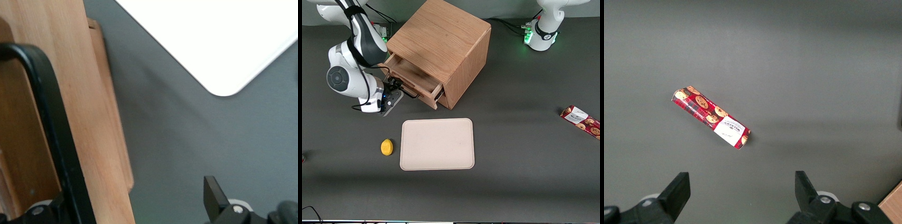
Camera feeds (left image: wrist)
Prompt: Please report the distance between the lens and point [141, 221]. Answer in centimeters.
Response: approx. 46.4 cm

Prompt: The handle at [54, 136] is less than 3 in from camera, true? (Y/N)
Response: N

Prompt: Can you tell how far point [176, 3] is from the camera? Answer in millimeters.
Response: approx. 324 mm

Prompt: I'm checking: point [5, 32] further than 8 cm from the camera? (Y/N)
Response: Y

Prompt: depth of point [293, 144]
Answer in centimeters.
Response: approx. 31.9 cm

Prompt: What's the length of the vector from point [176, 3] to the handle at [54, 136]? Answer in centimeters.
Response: approx. 30.4 cm

